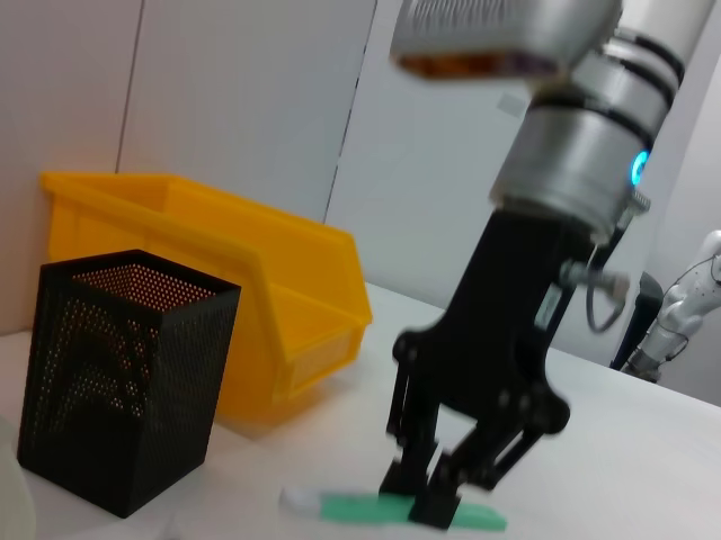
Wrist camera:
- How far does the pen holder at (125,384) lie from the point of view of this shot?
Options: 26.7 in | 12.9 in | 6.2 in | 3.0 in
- 12.9 in
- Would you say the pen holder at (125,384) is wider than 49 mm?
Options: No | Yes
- Yes
